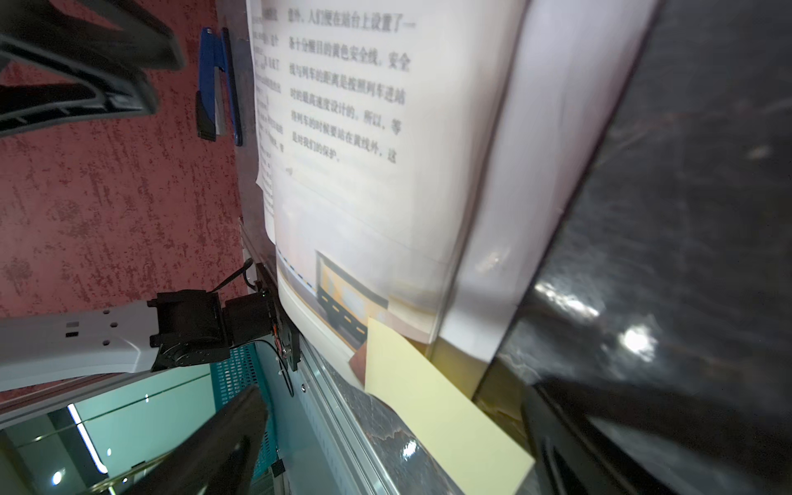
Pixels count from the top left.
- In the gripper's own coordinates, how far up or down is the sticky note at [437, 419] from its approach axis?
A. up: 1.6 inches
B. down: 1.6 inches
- B.
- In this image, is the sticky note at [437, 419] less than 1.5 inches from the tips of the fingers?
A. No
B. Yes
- A.
